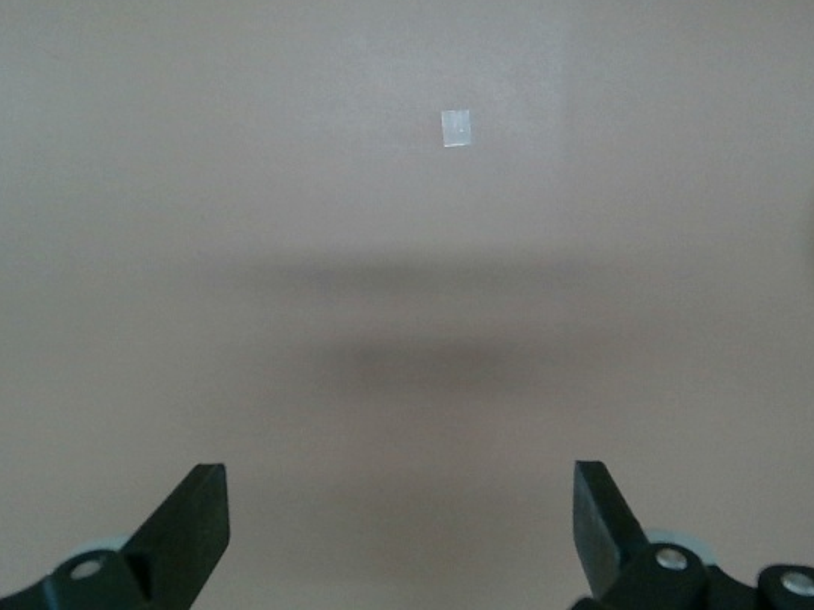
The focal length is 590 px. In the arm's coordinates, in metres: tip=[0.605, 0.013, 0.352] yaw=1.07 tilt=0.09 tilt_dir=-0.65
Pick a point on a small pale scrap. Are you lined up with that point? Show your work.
Small pale scrap: pixel (457, 133)
Going straight down, the gripper lands at: (431, 252)
Offset right in the image ~ 0.024 m
Offset up in the image ~ 0.102 m
Image right, in the arm's axes = (cos(yaw), sin(yaw)) = (cos(1.07), sin(1.07)) = (0.480, 0.877)
Image up, in the arm's axes = (-sin(yaw), cos(yaw)) = (-0.877, 0.480)
Move = offset right * image right + offset up * image up = 0.024 * (0.480, 0.877) + 0.102 * (-0.877, 0.480) = (-0.078, 0.070) m
Target = tip + move = (0.605, 0.013) + (-0.078, 0.070) = (0.527, 0.083) m
Length of the move = sqrt((-0.078)**2 + 0.070**2) = 0.105 m
Lined up (within 0.02 m)? 0.105 >= 0.02, so no
